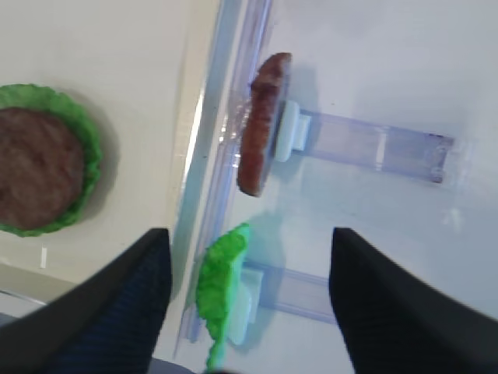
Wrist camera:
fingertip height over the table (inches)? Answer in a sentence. The tips are 6.9 in up.
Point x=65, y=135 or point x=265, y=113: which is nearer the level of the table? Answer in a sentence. It's point x=65, y=135.
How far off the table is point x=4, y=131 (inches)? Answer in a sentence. Its height is 1.7 in.
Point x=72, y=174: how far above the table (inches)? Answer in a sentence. Its height is 1.6 in.
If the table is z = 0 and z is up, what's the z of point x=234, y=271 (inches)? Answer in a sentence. Its height is 3.1 in.
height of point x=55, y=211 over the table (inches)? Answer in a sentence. Its height is 1.7 in.
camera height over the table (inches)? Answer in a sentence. It's 11.6 in up.
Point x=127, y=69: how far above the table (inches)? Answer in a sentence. Its height is 0.0 in.
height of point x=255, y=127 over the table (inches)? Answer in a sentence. Its height is 3.7 in.
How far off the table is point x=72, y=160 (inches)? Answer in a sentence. Its height is 1.6 in.
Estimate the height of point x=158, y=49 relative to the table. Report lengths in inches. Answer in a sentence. It's 0.0 in up.
